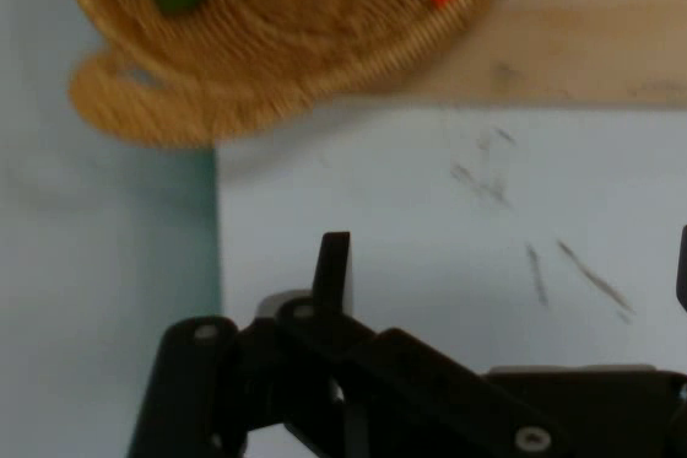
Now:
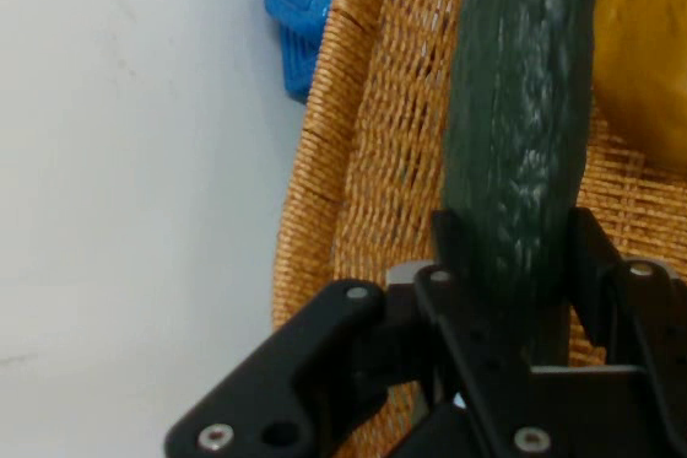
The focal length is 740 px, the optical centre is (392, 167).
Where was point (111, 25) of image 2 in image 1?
out of view
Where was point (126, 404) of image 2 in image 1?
out of view
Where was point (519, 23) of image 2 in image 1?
out of view
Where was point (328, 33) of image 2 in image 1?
out of view
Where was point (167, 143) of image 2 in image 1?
out of view
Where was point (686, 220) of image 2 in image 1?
out of view
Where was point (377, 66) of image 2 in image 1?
out of view
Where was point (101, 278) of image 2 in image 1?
out of view
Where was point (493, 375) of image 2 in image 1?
on the gripper
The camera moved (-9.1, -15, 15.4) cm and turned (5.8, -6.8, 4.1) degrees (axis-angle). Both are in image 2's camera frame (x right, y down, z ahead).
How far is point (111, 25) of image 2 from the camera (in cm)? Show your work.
In image 1: out of view, so can't triangulate
Estimated depth ≈ 39.5 cm
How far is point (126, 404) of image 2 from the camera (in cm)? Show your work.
In image 1: out of view, so can't triangulate
Estimated depth ≈ 36.1 cm
